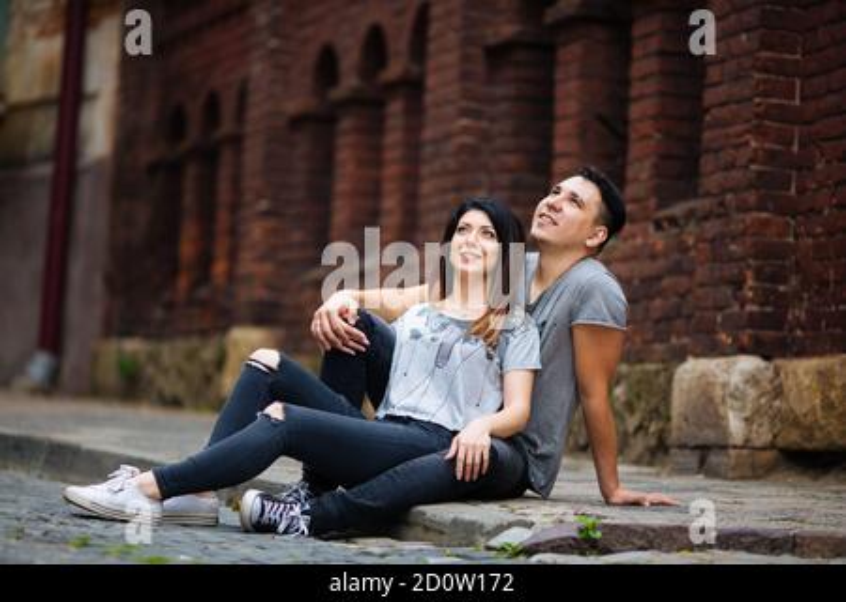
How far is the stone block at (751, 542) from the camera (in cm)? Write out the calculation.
Endpoints: (716, 538), (795, 542)
True span ≈ 23.1 cm
Span in pixels = √((795 - 716)² + (542 - 538)²) = 79 px
Focal length ≈ 3060 px
Depth = focal length × true span / span in pixels = 3060 × 23.1 / 79 = 894.8 cm
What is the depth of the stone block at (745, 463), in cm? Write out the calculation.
Endpoints: (703, 464), (778, 463)
True span ≈ 34.8 cm
Span in pixels = √((778 - 703)² + (464 - 463)²) = 75 px
Depth = focal length × true span / span in pixels = 3060 × 34.8 / 75 = 1419.8 cm
